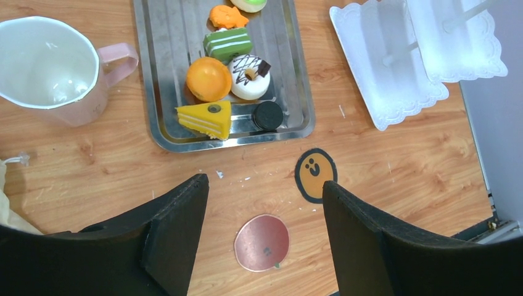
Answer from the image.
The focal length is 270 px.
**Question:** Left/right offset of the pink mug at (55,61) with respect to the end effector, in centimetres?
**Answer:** The lateral move that lines the hand up with the pink mug at (55,61) is 23 centimeters left.

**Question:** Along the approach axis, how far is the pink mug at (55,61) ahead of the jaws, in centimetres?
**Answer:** The remaining forward travel before the fingers are even with the pink mug at (55,61) is 17 centimeters.

